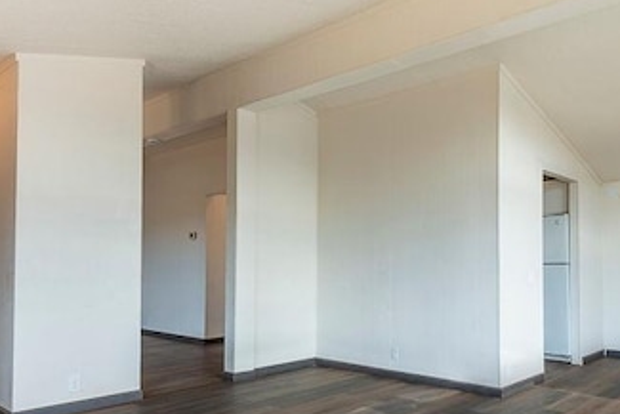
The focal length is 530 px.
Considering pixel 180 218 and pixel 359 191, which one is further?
pixel 180 218

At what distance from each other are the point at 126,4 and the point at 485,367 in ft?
13.4

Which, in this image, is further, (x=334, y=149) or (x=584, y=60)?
(x=334, y=149)

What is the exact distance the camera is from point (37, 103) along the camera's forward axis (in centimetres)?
462

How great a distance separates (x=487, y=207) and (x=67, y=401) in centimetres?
404

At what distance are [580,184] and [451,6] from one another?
399 cm

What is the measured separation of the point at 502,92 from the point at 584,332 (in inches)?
132

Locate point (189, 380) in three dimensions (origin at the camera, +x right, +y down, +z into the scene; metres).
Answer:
(-1.26, 1.87, 5.65)

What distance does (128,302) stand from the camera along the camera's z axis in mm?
4888

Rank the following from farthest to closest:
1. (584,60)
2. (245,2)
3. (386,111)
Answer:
1. (386,111)
2. (584,60)
3. (245,2)

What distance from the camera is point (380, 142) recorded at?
236 inches

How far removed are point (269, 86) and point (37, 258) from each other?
2447 millimetres

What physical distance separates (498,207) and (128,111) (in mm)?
3426

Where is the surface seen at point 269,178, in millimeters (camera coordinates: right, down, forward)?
(-408, -282, 6099)

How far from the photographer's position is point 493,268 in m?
4.77

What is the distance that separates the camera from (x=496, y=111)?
16.3ft

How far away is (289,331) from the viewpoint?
6.05 meters

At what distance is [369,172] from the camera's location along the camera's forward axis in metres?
6.06

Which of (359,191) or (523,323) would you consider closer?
(523,323)

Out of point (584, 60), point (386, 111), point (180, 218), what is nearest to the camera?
point (584, 60)

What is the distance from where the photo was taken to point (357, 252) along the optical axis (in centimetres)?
602

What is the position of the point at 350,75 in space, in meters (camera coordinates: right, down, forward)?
(0.34, -1.01, 4.37)

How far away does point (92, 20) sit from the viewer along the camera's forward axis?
13.4 feet
